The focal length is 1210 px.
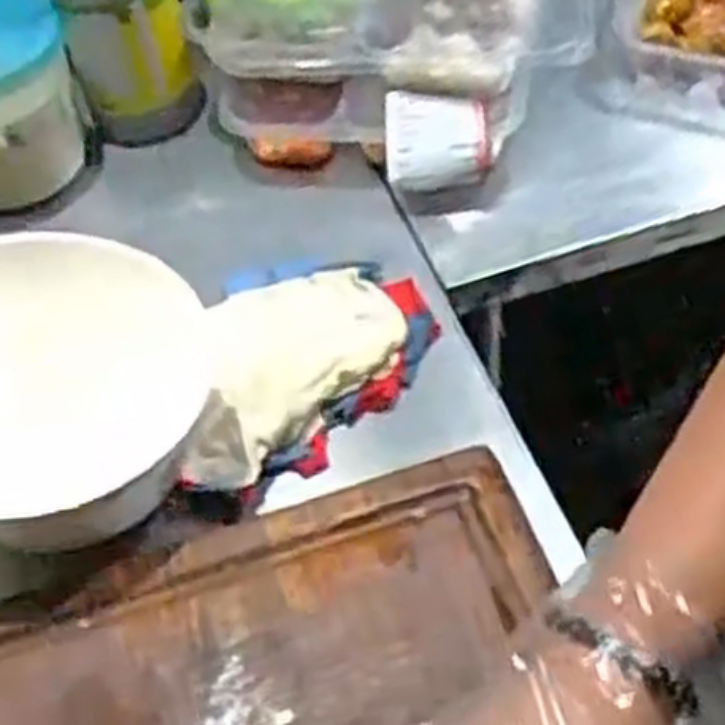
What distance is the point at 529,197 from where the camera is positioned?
729 mm

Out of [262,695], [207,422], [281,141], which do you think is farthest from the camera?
[281,141]

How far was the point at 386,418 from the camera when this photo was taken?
2.076 ft

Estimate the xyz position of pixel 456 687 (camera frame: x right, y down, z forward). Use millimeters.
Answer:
(37, 131, 493)

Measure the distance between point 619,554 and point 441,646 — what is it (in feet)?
0.386

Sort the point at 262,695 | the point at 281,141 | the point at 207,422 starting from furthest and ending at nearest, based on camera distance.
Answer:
the point at 281,141 → the point at 207,422 → the point at 262,695

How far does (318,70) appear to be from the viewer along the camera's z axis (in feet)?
2.272

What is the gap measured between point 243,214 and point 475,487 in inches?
10.84

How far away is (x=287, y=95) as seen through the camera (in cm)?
70.7

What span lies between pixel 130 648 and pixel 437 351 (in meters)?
0.237

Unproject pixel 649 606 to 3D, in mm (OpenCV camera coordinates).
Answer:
(92, 79, 397)

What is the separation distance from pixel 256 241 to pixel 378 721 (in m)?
0.342

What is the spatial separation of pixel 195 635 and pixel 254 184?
32.1 cm

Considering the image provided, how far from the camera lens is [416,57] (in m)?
0.701

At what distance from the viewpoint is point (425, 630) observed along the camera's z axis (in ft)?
1.661

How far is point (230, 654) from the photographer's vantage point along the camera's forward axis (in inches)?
19.75

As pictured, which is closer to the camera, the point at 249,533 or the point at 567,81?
the point at 249,533

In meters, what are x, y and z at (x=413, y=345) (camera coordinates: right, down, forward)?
(0.027, -0.009, 0.649)

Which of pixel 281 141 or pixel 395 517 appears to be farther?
pixel 281 141

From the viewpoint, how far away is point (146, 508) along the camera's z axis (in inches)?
22.58

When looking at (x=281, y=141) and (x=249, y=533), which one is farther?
(x=281, y=141)

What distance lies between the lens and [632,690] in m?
0.384

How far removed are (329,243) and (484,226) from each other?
93 mm
